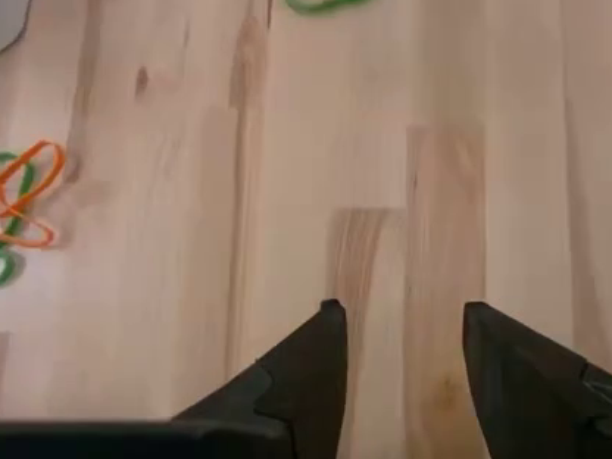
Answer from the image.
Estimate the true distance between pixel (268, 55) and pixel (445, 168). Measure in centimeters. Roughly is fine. 13 cm
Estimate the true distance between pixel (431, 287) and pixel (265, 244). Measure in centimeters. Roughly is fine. 10 cm
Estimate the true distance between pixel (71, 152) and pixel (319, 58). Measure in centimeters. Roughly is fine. 17 cm
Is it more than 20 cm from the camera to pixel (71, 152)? Yes
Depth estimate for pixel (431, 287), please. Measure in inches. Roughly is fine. 10 in
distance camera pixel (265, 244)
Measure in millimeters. 280 mm
